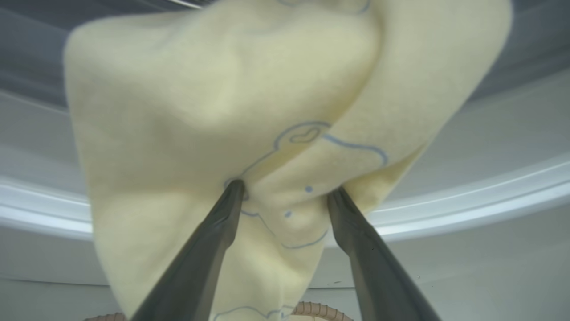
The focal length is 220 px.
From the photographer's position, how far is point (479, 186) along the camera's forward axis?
0.387 ft

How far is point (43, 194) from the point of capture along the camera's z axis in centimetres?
11.1

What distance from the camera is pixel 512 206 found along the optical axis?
0.111m

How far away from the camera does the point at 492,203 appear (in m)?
0.116

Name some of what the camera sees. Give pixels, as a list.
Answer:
- cream-yellow garment (213, 98)

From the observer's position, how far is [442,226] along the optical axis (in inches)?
4.95

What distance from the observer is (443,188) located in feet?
0.401

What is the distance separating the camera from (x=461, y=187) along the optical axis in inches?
4.74
